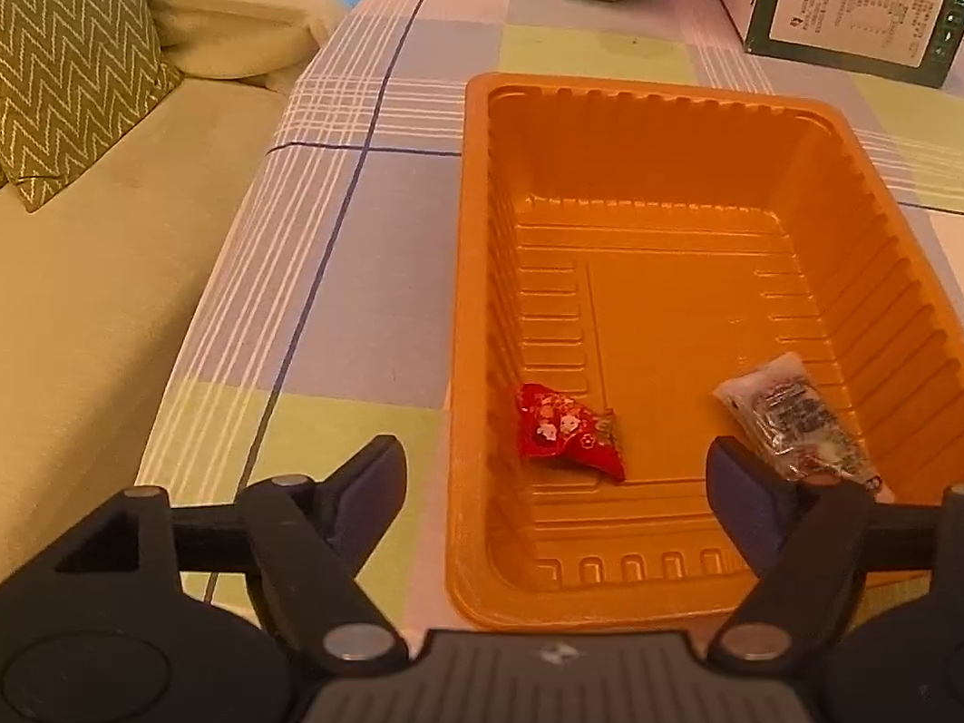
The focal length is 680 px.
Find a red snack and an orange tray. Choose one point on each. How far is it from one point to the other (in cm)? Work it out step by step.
Red snack: pixel (568, 432), depth ~ 25.4 cm
Orange tray: pixel (477, 291), depth ~ 24.4 cm
Offset across the image ~ 6.3 cm
Depth offset = 25.4 - 24.4 = 1.0 cm
Straight-line distance = sqrt(offset across the image**2 + depth offset**2) = sqrt(6.3**2 + 1.0**2) = 6.4 cm
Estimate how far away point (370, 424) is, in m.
0.275
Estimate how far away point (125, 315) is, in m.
0.696
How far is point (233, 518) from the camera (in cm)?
8.6
